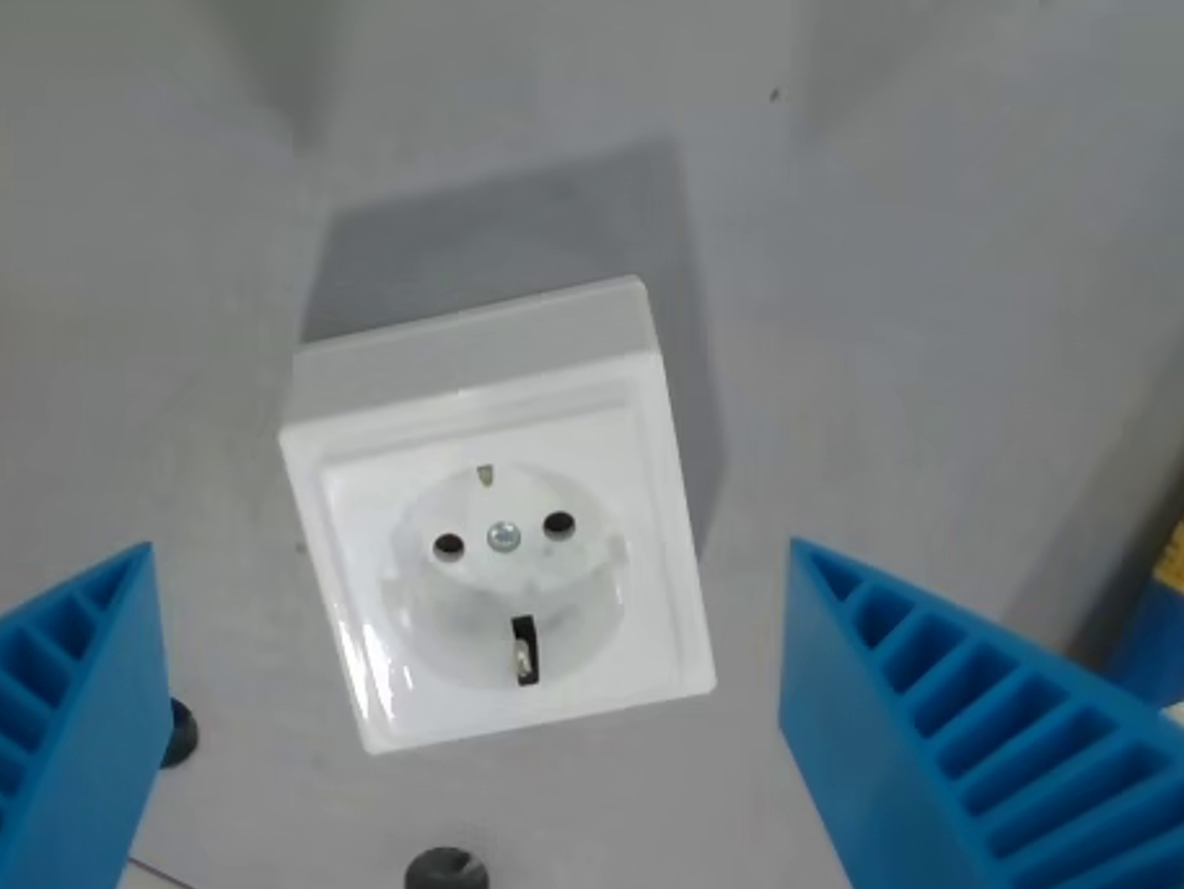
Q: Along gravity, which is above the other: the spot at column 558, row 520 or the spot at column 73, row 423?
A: spot at column 558, row 520
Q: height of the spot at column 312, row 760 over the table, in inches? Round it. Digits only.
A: 0
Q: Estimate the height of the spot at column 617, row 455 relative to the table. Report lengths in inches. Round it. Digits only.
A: 2
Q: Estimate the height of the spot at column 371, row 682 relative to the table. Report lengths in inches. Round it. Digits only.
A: 2
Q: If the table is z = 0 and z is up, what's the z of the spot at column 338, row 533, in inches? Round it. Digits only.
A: 2
